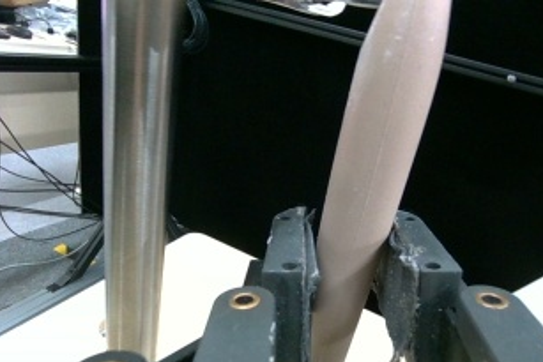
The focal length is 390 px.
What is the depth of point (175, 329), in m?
0.494
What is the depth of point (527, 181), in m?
0.993
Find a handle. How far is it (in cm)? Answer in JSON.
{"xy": [372, 177], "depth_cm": 8.4}
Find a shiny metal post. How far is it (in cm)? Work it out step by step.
Pixel: (138, 168)
Edge pixels: (103, 180), (167, 180)
Apparent size = 167 - 103 = 64 px
True size ~ 1.7 cm
Depth = focal length * true size / apparent size = 390 * 1.7 / 64 = 10.4 cm
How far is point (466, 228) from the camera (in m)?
1.093
